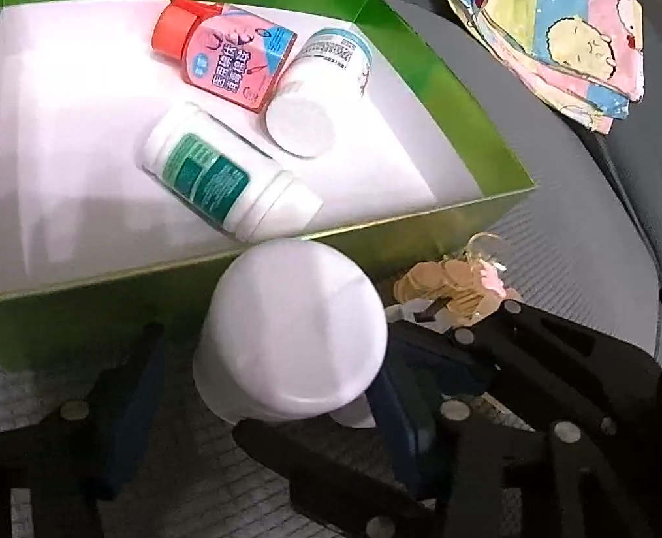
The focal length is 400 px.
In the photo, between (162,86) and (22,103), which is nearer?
(22,103)

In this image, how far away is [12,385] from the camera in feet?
0.358

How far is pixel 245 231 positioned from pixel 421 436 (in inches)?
4.62

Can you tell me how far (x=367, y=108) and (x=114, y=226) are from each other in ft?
0.694

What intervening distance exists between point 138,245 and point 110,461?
11.7 centimetres

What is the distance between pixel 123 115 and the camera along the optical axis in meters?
0.184

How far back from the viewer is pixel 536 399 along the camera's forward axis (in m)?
0.116

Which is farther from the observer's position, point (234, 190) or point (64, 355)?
point (234, 190)

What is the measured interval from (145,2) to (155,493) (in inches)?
10.28

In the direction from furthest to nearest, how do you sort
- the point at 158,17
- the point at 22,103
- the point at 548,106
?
the point at 548,106
the point at 158,17
the point at 22,103

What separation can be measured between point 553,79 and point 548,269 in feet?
1.870

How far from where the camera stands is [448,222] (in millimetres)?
178

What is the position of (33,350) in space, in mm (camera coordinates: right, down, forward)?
(-94, 29, 101)

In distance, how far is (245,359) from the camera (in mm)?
88

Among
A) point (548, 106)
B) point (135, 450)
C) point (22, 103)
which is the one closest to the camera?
point (135, 450)

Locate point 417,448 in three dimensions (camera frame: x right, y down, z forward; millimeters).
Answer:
(19, 37, 75)

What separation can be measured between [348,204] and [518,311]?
4.79 inches

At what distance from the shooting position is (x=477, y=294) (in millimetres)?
204

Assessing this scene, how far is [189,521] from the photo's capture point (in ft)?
0.397

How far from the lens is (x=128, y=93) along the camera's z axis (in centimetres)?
19.2

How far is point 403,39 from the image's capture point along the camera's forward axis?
255 millimetres

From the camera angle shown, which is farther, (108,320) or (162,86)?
(162,86)

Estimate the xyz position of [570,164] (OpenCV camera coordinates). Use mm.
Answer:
(385, -150, 536)
